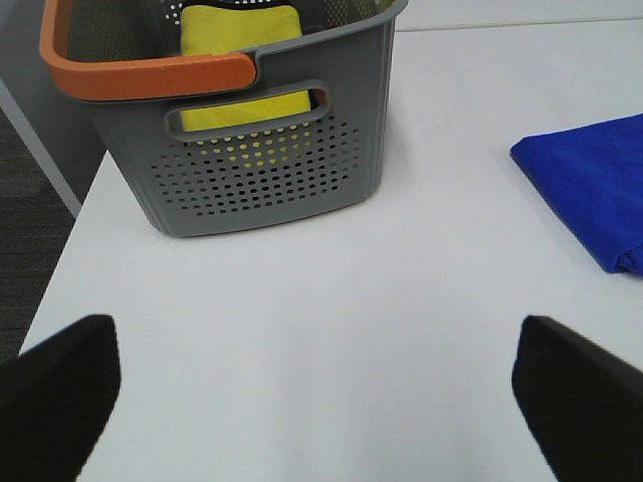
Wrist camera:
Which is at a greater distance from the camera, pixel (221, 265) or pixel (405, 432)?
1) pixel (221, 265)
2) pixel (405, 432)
1

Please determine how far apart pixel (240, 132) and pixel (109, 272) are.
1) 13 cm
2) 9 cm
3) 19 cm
3

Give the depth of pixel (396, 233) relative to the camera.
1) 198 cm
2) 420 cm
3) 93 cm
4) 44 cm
4

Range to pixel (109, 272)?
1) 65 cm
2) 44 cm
2

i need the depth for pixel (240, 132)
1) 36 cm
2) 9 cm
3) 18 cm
1

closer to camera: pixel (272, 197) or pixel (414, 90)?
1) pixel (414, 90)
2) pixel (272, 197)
2

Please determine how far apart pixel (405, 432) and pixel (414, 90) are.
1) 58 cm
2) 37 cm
2

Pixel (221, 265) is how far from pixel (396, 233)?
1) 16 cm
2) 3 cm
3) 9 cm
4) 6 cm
1

